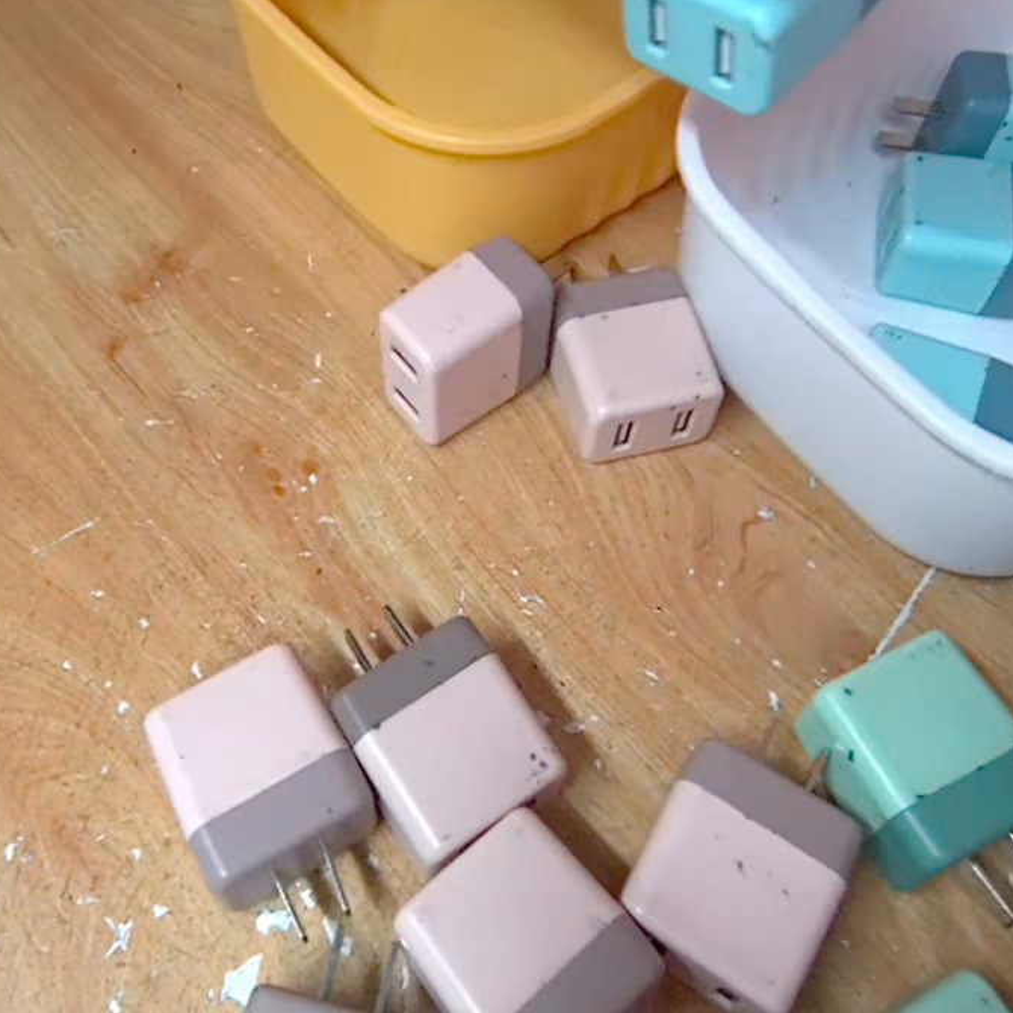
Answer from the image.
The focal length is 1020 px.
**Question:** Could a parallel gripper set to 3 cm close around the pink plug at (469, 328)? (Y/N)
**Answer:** N.

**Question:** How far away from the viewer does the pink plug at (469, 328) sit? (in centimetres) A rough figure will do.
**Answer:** 28

